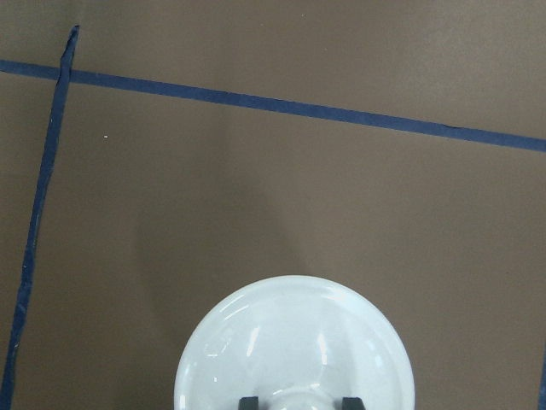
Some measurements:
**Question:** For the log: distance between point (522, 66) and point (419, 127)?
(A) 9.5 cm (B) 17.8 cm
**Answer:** (A) 9.5 cm

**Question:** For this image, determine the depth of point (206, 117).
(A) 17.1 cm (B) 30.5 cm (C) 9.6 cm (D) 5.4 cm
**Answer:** (B) 30.5 cm

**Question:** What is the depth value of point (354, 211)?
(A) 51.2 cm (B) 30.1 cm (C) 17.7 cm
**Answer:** (B) 30.1 cm

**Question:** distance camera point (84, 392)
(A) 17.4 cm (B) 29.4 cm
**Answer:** (B) 29.4 cm

